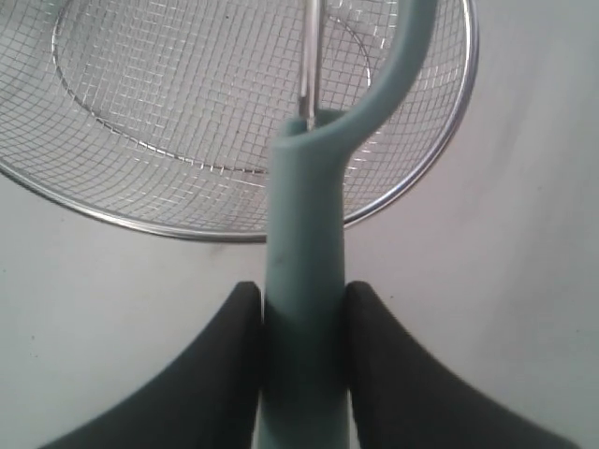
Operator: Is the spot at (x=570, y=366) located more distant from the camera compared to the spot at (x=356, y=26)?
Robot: No.
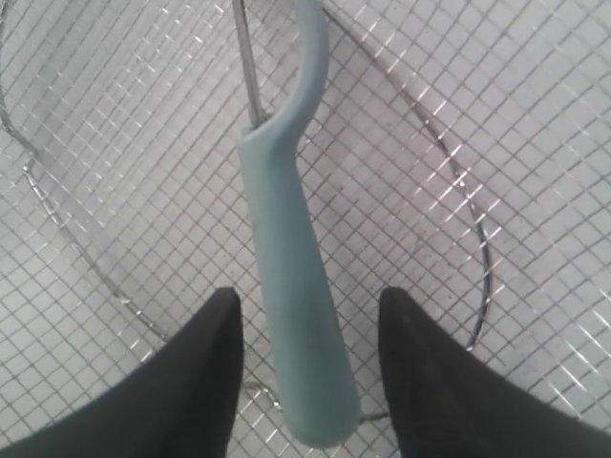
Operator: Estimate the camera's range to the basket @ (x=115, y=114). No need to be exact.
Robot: 18 cm.
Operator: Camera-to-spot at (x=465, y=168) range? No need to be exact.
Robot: 15 cm.
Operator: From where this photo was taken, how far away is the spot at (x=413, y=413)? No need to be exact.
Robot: 9 cm.
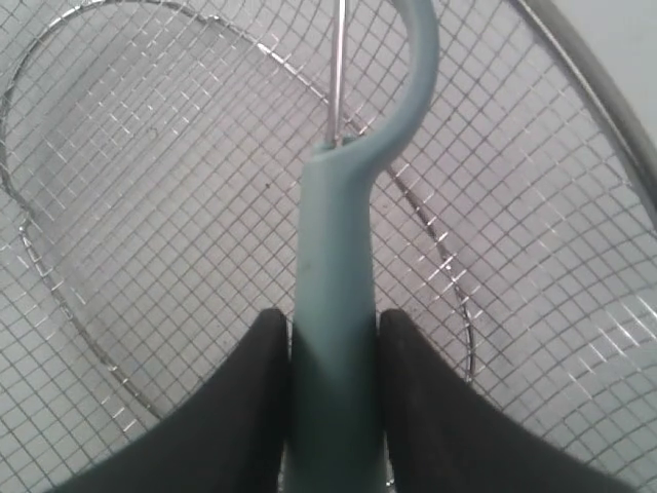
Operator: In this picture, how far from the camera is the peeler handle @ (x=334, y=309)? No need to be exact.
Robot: 10 cm.
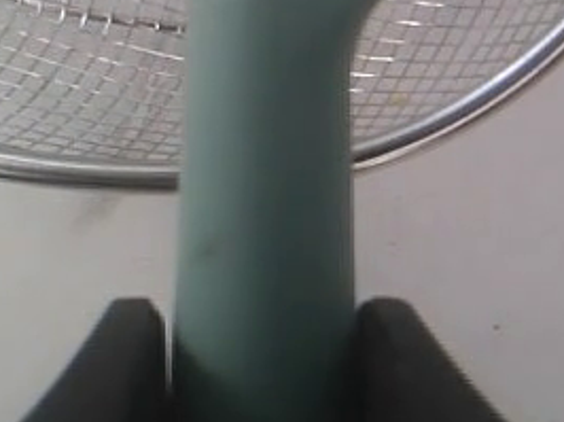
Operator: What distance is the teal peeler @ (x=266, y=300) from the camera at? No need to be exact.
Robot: 11 cm.
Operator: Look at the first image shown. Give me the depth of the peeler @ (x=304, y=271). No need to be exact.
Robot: 11 cm.
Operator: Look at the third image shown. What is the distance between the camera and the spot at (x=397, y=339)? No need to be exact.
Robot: 10 cm.
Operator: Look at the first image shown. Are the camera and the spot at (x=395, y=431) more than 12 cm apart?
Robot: No.
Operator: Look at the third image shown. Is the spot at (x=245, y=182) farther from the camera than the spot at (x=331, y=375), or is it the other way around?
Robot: The spot at (x=245, y=182).
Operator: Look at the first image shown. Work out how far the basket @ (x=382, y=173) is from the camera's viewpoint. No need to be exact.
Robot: 28 cm.
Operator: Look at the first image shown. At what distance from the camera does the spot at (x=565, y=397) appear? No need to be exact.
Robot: 25 cm.
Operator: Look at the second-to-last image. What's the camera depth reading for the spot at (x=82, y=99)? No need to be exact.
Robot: 20 cm.
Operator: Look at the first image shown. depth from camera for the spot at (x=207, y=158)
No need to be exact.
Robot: 29 cm.
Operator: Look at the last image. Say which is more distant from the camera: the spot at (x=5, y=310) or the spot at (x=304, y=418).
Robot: The spot at (x=5, y=310).
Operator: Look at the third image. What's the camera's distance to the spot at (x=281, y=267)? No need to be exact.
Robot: 18 cm.
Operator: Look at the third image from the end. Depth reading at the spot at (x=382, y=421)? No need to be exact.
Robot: 16 cm.
